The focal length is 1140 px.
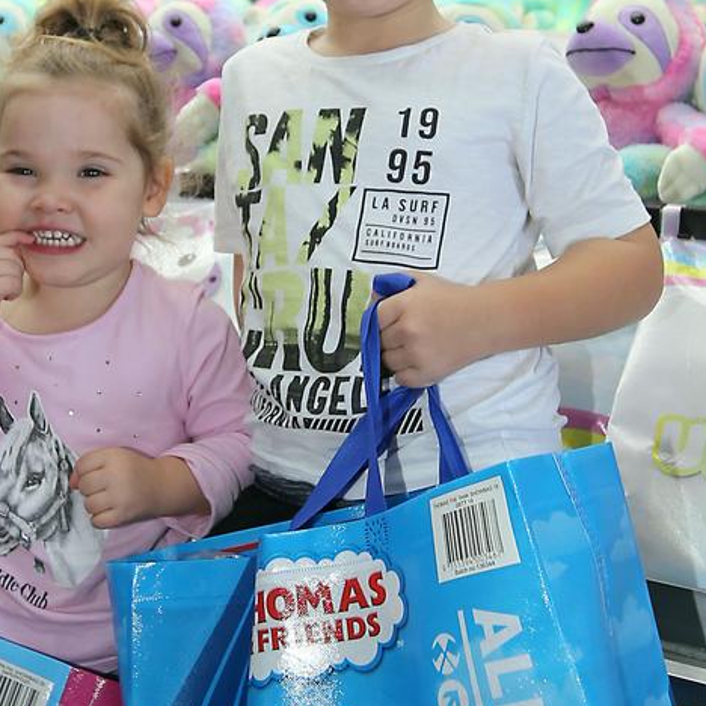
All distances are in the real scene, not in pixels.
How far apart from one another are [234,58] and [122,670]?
52 centimetres

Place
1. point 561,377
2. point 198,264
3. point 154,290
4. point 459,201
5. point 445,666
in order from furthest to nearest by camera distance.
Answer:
point 198,264, point 561,377, point 154,290, point 459,201, point 445,666

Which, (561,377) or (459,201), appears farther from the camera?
(561,377)

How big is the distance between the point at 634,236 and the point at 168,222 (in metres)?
0.91

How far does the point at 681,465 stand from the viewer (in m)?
1.26

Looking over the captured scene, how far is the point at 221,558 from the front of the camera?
0.77m

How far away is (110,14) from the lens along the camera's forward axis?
1063 millimetres

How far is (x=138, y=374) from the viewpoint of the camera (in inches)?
38.6

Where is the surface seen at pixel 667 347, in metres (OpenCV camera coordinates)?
(0.36, -0.01, 1.31)

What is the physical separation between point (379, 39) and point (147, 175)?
9.7 inches

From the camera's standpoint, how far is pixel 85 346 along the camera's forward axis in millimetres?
979

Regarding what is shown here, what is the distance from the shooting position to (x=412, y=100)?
0.88m

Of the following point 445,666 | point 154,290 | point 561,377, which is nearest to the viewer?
point 445,666

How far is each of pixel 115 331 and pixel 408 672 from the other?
1.40 feet

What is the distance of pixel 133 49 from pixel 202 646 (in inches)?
22.0

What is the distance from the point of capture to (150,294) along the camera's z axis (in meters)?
1.02

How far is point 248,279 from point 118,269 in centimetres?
12

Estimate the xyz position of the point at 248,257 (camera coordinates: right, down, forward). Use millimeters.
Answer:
(-89, -82, 979)

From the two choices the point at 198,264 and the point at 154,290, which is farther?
the point at 198,264

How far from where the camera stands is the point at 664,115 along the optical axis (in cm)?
174

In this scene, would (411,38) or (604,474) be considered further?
(411,38)

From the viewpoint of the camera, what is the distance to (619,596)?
2.23ft

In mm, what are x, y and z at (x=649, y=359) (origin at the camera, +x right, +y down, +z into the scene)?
(342, 8, 1307)
